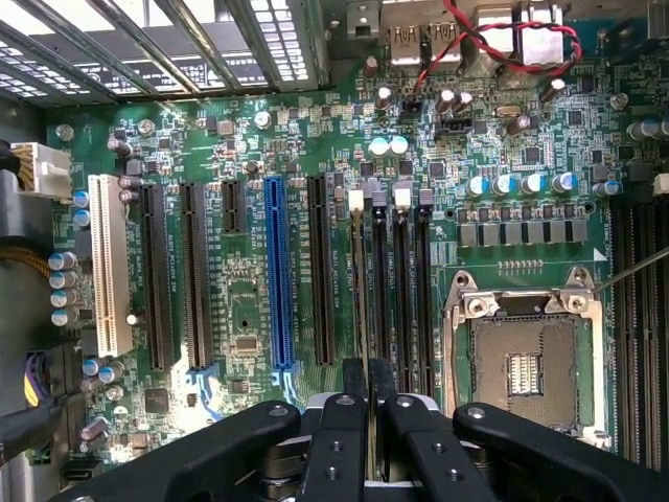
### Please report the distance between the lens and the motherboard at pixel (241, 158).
About 8.0 in.

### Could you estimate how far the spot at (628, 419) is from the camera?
Roughly 7.8 in.

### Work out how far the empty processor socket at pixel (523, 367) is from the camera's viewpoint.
About 7.8 in.

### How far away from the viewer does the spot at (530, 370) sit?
The depth is 7.8 in.

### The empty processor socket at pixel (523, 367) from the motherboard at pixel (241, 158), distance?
It's about 6.8 in.

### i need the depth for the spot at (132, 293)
I'd estimate 8.2 in.

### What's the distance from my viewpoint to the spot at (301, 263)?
Looks like 8.1 in.

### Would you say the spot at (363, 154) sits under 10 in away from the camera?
yes

